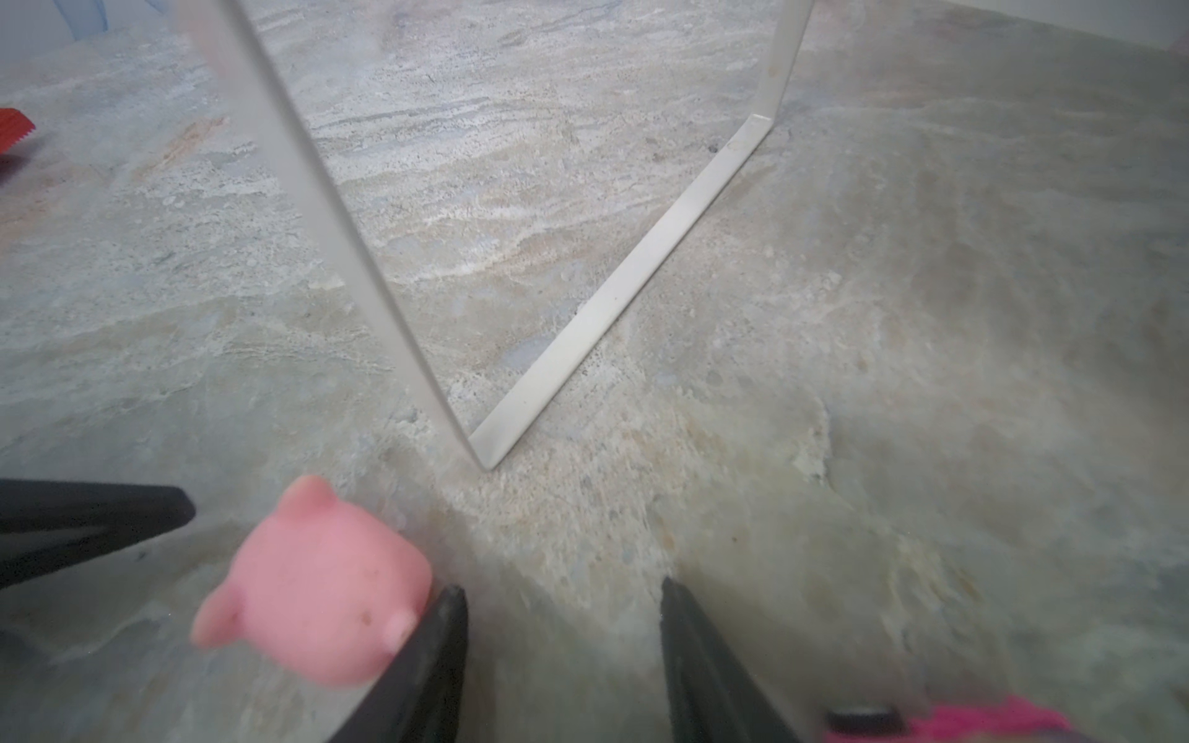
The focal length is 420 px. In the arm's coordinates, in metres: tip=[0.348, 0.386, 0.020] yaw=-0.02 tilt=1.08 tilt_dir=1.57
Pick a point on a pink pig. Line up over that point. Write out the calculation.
Pink pig: pixel (324, 592)
Going straight down, the gripper lands at: (559, 611)
Gap right in the image ≈ -0.045 m
Gap up in the image ≈ 0.001 m
Image right, in the arm's axes = (cos(yaw), sin(yaw)) = (cos(-0.02), sin(-0.02)) = (1.000, -0.020)
Image up, in the arm's axes = (-sin(yaw), cos(yaw)) = (0.020, 1.000)
Move = gap right × image right + gap up × image up = -0.045 × (1.000, -0.020) + 0.001 × (0.020, 1.000) = (-0.045, 0.002) m
Target = tip + move = (0.348, 0.386) + (-0.045, 0.002) = (0.303, 0.388) m
Length of the move = √((-0.045)² + 0.002²) = 0.045 m
Lined up before moving (within 0.02 m)? 0.045 ≥ 0.02, so no
